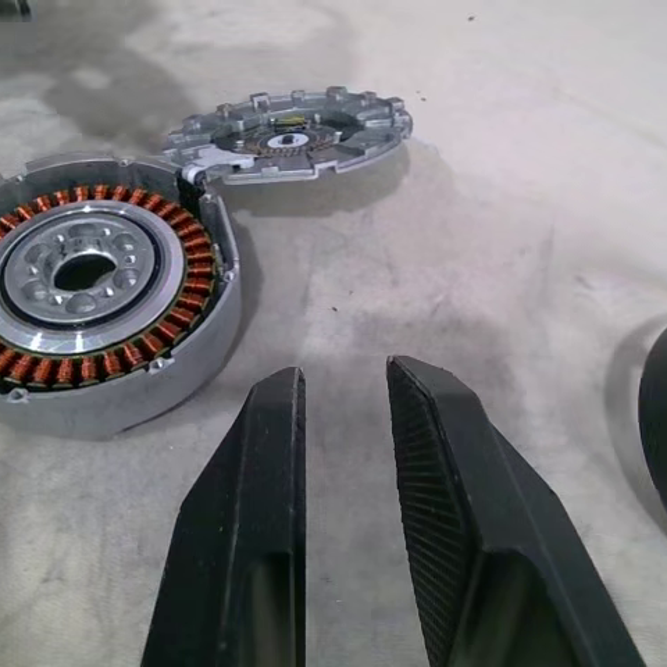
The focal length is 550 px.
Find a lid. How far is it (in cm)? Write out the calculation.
Location: (268, 138)
Edge pixels: (165, 147), (411, 125)
Size in the image = √((411 − 165)² + (147 − 125)²) = 247 px
Physical size ≈ 8.7 cm
Depth = focal length × physical size ÷ size in the image = 550 × 8.7 ÷ 247 = 19.4 cm
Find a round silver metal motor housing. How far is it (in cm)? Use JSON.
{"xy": [34, 311], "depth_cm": 14.6}
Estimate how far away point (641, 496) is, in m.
0.149
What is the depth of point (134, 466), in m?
0.147
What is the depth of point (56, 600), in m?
0.130
